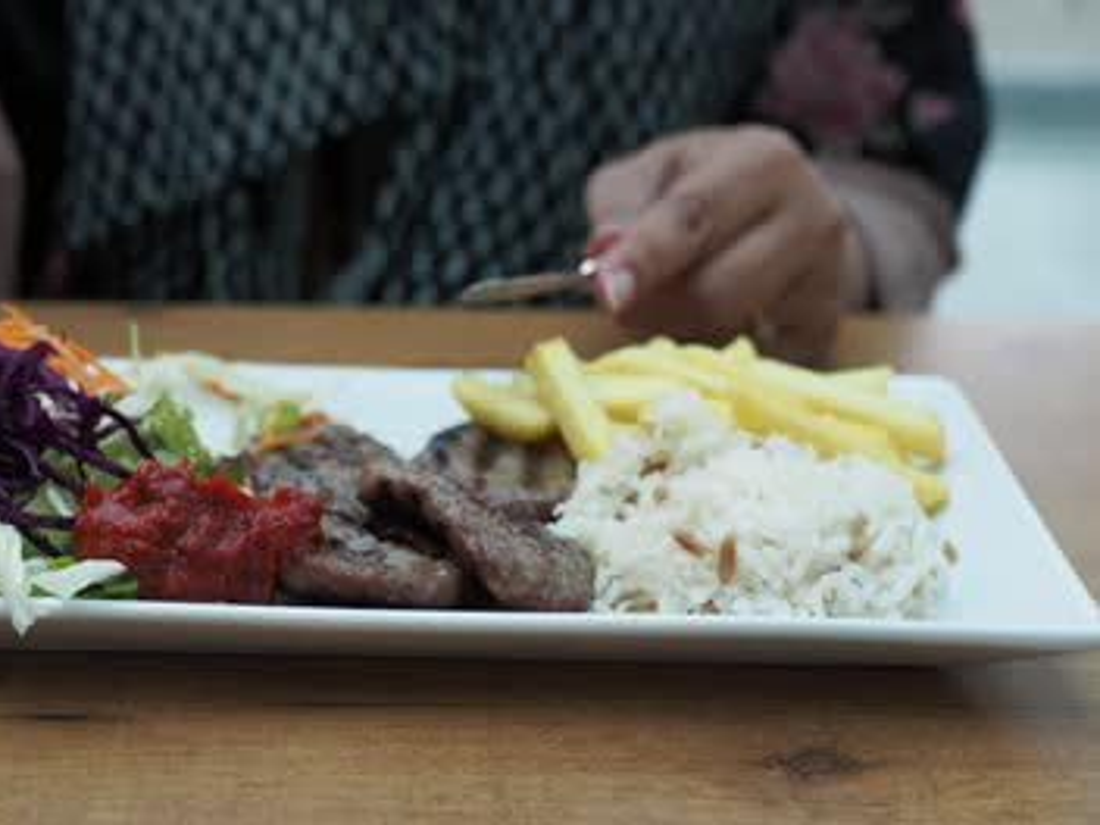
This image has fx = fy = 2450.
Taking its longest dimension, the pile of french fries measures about 0.126 m.
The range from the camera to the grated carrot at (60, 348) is 0.631 m.
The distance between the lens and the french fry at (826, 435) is 0.607 m.
